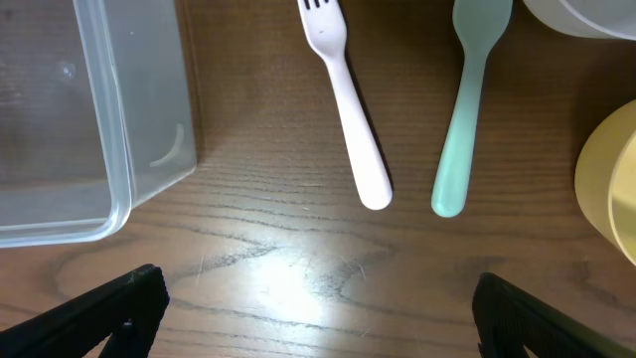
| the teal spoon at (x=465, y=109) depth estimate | 20.4 cm |
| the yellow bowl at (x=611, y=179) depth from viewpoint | 17.0 cm |
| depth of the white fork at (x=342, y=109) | 21.1 cm |
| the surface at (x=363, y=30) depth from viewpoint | 20.5 cm |
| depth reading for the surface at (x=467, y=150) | 20.9 cm |
